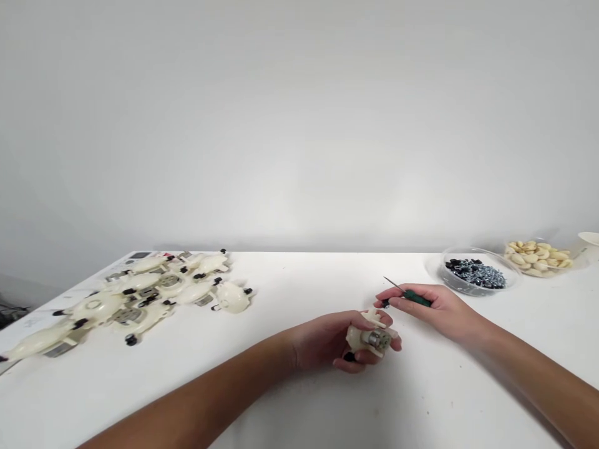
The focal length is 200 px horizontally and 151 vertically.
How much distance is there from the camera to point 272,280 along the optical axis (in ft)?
1.48

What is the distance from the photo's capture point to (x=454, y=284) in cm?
33.5

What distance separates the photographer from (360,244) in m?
0.57

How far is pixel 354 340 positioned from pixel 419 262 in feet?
0.95

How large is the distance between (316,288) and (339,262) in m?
0.10

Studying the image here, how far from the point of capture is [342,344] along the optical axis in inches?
10.59

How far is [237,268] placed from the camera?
0.51 meters

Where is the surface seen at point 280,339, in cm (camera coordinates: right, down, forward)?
(-2.3, 20.3, 27.2)

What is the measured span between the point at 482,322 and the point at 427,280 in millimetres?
171

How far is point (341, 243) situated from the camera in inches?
22.54

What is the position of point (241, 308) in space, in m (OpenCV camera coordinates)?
(-0.099, 0.202, 0.386)

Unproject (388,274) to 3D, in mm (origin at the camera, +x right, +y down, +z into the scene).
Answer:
(197, 149, 409)

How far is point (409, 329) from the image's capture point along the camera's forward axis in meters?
0.30

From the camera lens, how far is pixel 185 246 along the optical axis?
71.5 centimetres

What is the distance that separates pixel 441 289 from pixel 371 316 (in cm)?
11.3

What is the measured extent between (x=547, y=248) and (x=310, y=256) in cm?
54.5

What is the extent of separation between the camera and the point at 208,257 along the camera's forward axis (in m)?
0.52
